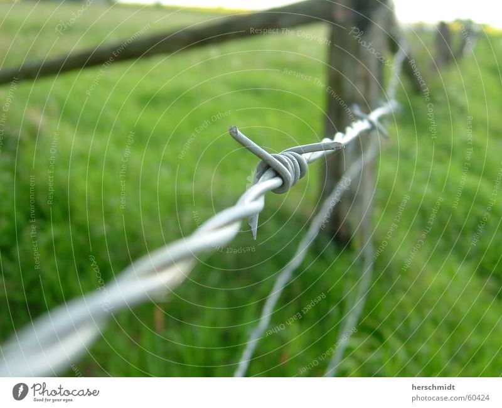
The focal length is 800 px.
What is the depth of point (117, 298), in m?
0.181
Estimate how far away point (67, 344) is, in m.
0.176
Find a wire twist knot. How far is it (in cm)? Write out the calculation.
Pixel: (281, 162)
Edges: (256, 170), (342, 146)
Apparent size = √((342 - 256)² + (170 - 146)²) = 89 px
Physical size ≈ 2.3 cm
Depth = focal length · physical size / apparent size = 800 · 2.3 / 89 = 20.7 cm
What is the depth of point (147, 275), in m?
0.179
